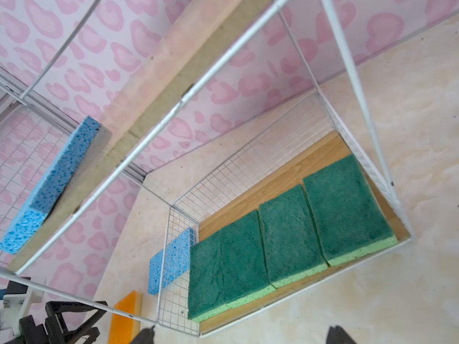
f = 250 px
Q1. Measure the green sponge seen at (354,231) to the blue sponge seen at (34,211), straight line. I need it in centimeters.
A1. About 28.0 cm

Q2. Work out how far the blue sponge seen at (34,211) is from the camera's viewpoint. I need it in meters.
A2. About 0.178 m

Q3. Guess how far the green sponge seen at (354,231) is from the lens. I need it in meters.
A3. About 0.256 m

